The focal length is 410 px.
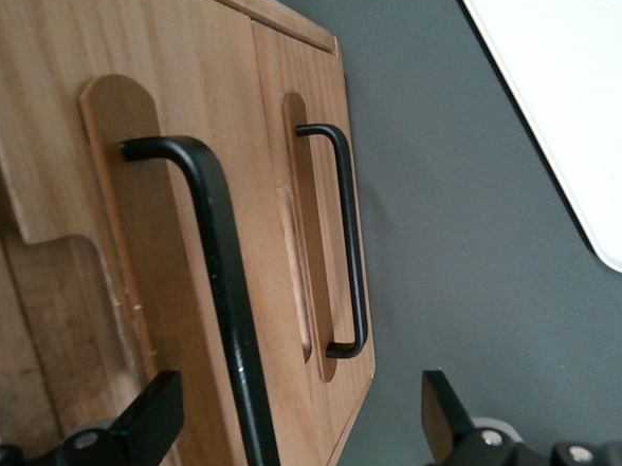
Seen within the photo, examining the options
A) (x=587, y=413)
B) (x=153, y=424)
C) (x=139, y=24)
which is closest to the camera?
(x=153, y=424)

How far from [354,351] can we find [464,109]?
0.23 meters

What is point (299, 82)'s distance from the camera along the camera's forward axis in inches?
10.94

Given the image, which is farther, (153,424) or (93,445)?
(153,424)

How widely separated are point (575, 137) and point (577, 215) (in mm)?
64

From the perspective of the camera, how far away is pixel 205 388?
163mm

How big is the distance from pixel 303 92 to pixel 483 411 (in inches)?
14.40

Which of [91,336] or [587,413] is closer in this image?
[91,336]

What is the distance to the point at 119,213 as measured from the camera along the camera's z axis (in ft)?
0.43

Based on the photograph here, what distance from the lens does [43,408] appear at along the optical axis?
11.4 centimetres

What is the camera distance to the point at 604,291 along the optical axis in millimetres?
343

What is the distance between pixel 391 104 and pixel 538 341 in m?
0.26

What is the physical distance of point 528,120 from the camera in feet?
1.09

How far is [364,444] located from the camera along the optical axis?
48.6cm

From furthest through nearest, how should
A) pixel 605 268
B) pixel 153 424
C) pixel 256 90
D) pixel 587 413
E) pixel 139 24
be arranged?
1. pixel 587 413
2. pixel 605 268
3. pixel 256 90
4. pixel 139 24
5. pixel 153 424

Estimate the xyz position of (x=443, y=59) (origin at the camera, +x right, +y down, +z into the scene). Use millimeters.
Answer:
(113, -148, 344)

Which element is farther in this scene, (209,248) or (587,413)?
(587,413)

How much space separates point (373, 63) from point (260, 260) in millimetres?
240

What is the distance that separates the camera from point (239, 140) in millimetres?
204

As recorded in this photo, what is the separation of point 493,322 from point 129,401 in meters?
0.35

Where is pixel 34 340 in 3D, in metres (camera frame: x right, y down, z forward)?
(-0.076, 0.030, 0.113)

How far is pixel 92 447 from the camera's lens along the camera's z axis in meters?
0.10

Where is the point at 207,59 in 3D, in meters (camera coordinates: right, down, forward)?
(-0.046, -0.077, 0.183)
